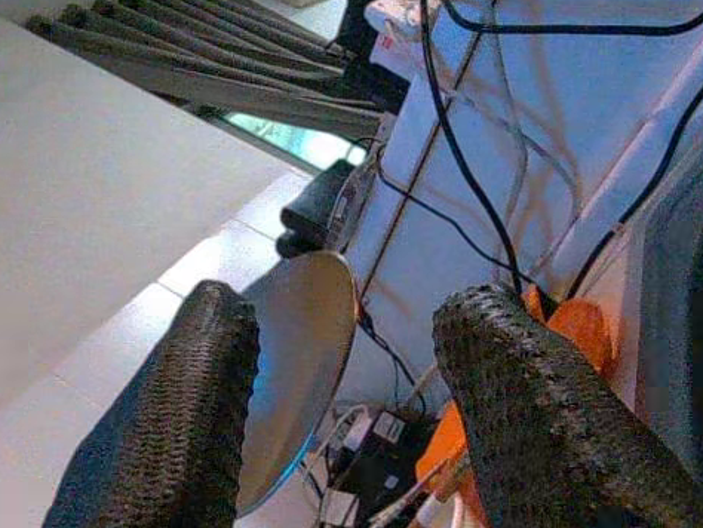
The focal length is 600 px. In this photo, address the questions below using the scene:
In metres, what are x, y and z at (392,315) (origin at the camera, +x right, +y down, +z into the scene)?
(0.049, 0.062, 0.730)

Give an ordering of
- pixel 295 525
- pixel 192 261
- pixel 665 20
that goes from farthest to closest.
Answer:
pixel 192 261
pixel 295 525
pixel 665 20

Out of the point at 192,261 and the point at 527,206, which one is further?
the point at 192,261

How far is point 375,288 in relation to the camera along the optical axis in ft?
2.348

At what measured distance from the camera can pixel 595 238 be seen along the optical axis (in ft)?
1.814

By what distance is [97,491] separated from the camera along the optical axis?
59mm

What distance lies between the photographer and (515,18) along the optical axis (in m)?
0.490

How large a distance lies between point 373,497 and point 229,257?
590 mm

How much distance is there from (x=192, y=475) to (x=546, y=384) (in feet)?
0.143

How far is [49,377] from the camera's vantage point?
2.937ft

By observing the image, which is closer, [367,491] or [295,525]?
[367,491]

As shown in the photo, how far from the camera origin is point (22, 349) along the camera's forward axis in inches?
35.86

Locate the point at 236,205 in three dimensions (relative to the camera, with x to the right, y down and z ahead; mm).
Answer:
(-251, -129, 1267)

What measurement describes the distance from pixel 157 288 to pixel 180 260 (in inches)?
3.24

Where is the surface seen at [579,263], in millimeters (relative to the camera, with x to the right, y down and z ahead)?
(215, -1, 572)

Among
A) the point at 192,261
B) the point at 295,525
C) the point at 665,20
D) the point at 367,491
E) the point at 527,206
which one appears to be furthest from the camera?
the point at 192,261

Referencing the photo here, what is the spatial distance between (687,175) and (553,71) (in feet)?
0.455

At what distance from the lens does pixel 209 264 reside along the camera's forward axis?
1127mm

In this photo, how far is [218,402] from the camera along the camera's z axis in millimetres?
71

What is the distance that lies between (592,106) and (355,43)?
0.243m

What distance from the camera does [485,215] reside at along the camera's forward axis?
58.7cm
